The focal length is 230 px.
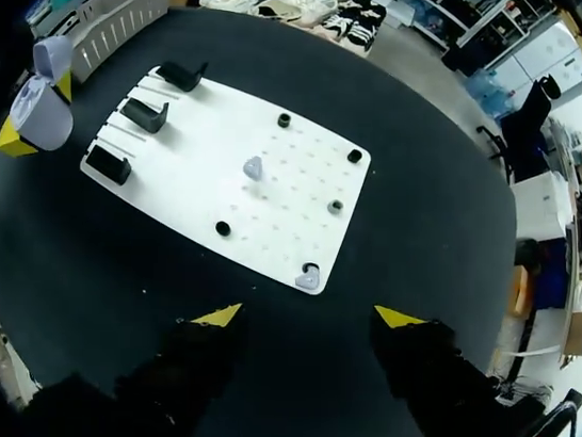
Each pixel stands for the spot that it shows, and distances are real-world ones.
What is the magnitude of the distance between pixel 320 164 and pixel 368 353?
20.1 cm

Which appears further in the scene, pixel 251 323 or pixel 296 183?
pixel 296 183

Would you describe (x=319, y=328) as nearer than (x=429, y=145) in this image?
Yes

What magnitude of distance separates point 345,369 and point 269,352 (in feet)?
0.27

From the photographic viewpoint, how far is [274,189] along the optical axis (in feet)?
0.66

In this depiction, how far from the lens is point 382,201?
229 millimetres

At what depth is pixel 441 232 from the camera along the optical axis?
0.24 meters

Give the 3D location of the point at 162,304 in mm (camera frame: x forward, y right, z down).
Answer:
(170, -118, 76)

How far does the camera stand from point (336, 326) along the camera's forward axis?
194 mm

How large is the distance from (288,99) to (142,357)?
12.53 inches

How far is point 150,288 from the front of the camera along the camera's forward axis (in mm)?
170

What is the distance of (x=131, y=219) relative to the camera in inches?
7.01

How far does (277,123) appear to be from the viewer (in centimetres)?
21.3

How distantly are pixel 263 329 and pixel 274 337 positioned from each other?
0.01m

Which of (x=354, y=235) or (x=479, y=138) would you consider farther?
(x=479, y=138)

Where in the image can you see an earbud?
(306,277)

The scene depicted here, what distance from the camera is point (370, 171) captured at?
0.23m

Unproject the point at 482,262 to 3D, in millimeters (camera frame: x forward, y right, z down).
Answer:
(249, 293, 67)
